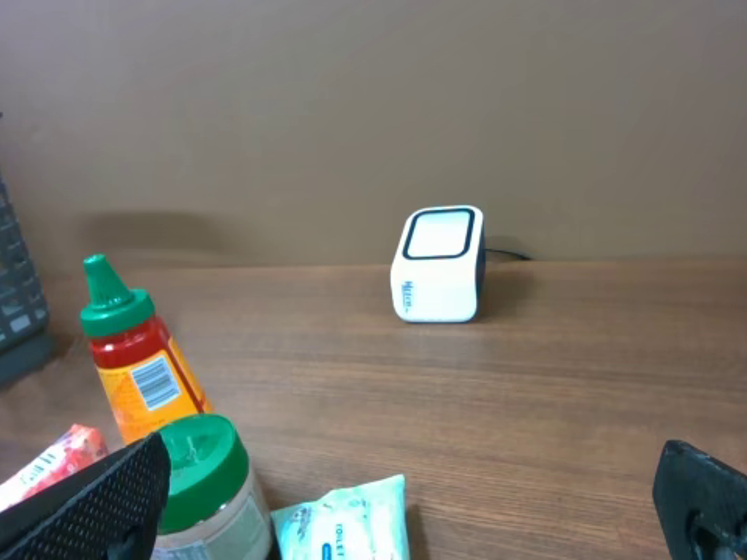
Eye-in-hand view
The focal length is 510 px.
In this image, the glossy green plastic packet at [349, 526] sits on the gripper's left.
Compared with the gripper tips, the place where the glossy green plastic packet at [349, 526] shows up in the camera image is lower.
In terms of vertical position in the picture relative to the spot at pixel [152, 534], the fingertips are further up.
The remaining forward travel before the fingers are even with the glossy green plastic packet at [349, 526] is 5 in.
